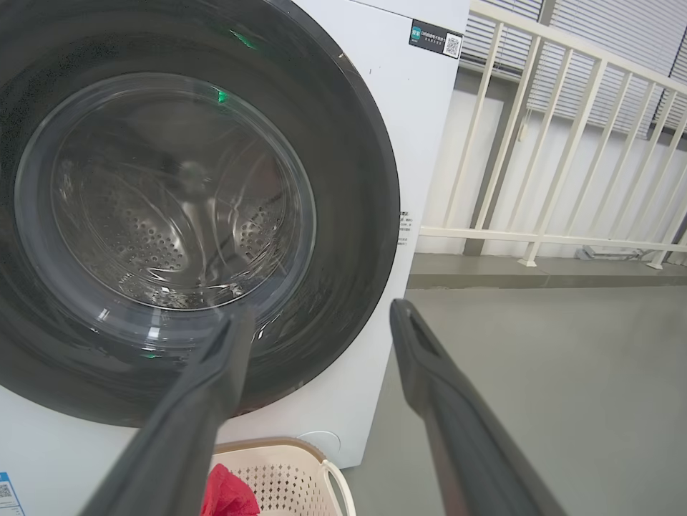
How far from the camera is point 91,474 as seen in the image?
18.23 inches

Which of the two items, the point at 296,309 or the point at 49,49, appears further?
the point at 296,309

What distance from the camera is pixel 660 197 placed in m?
2.16

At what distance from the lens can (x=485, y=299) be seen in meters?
1.58

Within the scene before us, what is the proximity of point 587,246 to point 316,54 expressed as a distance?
7.807 ft

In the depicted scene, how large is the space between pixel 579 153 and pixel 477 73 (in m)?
0.79

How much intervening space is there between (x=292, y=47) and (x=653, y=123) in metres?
2.50

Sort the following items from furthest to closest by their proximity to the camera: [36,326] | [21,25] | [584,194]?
[584,194] > [36,326] > [21,25]

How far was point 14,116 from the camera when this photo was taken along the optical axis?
0.978 feet

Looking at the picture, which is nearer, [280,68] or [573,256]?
[280,68]

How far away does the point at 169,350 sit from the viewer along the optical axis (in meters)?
0.43

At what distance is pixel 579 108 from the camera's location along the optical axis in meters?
1.73

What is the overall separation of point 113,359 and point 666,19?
2872 millimetres

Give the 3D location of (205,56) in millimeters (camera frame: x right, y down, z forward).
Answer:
(-125, -184, 317)

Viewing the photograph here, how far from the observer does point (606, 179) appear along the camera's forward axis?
198.7cm

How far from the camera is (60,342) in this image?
38.2 cm

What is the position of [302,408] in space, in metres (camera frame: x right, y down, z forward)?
(-0.058, 0.215, 0.485)

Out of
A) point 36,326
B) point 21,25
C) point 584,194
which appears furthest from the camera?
point 584,194

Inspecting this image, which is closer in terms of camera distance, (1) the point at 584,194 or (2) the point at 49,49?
(2) the point at 49,49

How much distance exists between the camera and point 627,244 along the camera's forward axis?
2149mm

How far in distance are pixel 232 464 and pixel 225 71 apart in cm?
49.2

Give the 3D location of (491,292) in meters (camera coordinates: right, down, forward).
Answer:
(0.710, 0.166, 1.674)

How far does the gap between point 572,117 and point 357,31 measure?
1864mm
